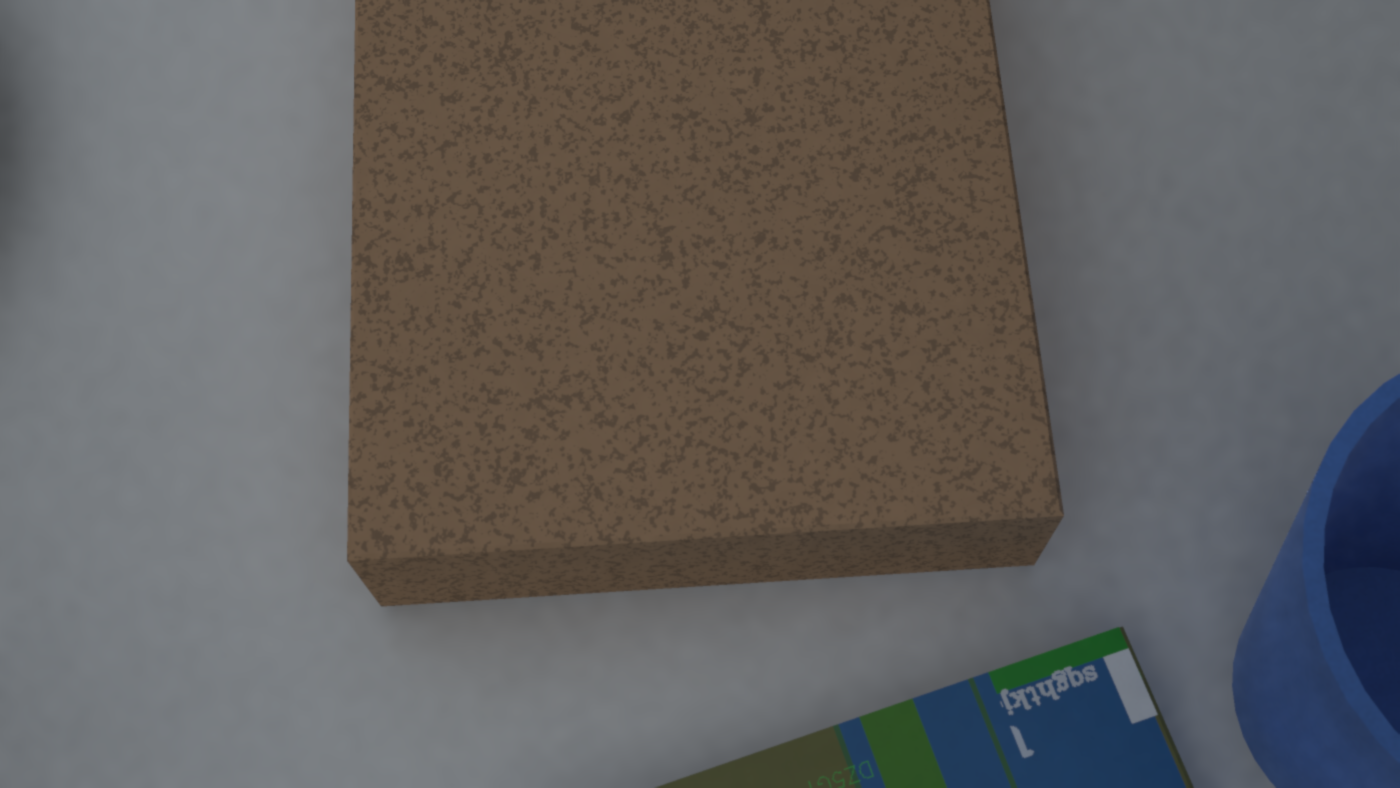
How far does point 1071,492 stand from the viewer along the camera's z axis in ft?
1.09

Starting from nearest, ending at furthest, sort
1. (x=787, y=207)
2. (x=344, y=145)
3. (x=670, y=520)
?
(x=670, y=520) < (x=787, y=207) < (x=344, y=145)

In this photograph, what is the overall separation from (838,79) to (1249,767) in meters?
0.15

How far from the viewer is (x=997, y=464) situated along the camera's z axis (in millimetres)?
300

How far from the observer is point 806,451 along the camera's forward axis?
0.30 meters

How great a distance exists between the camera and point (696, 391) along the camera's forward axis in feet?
1.00

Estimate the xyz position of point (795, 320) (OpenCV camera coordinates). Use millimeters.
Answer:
(17, -13, 311)

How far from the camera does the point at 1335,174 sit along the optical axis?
35.7 centimetres

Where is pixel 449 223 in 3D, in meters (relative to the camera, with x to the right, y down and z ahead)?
(-0.046, -0.032, 0.319)

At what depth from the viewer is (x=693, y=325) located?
1.019 feet

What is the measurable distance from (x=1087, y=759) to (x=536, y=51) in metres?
0.17

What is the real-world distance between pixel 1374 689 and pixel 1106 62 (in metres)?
0.14

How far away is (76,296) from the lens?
1.152 feet

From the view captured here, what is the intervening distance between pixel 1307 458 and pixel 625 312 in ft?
0.45

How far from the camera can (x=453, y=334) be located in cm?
31.1

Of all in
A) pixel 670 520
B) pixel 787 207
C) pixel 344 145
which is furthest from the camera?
pixel 344 145

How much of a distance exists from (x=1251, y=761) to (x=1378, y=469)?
0.06 meters

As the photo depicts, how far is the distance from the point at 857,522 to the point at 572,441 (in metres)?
0.05

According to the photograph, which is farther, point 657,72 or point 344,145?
point 344,145

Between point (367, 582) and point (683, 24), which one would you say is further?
point (683, 24)

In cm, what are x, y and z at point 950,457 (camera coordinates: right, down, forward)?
(4.4, 1.1, 30.1)

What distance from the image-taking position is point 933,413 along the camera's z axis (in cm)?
30.4
